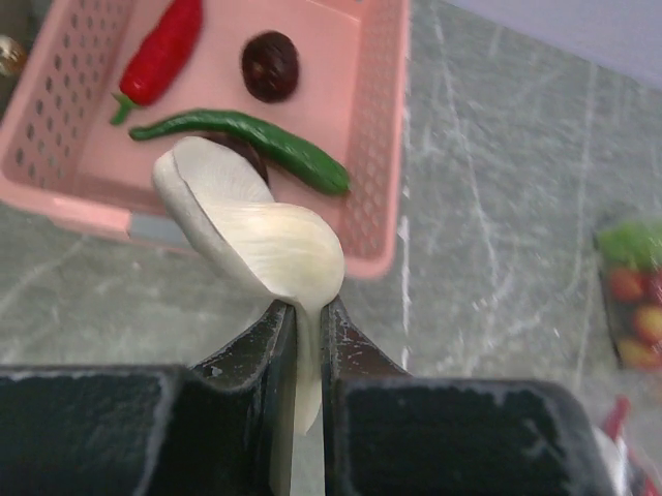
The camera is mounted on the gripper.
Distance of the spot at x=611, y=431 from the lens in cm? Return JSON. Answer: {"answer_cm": 36.6}
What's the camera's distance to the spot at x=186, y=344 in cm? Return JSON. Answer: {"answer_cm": 26.8}
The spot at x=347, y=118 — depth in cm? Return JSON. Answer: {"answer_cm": 35.5}
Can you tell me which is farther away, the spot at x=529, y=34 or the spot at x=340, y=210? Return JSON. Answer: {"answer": "spot at x=529, y=34"}
